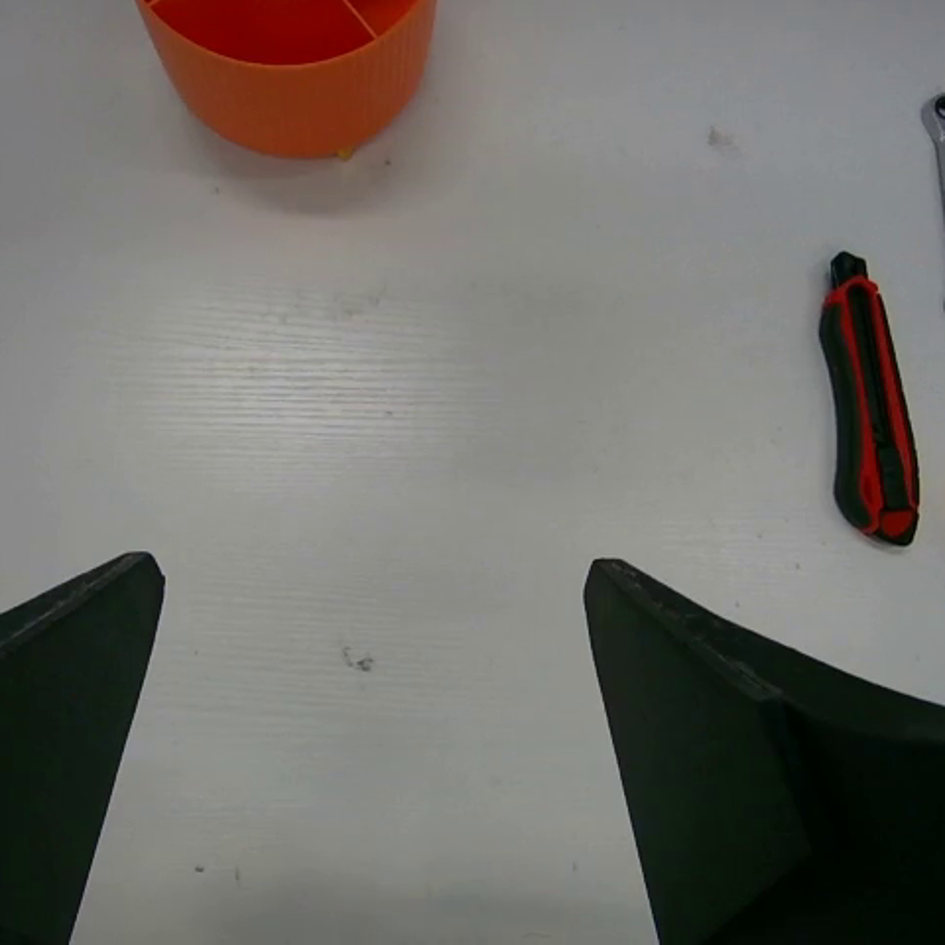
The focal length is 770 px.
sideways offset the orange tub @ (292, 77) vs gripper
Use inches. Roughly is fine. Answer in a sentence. My estimate is 2 inches left.
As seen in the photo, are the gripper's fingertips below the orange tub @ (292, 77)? Yes.
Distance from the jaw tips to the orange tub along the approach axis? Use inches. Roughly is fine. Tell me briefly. 11 inches in the pointing direction.
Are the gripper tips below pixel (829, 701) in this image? No.
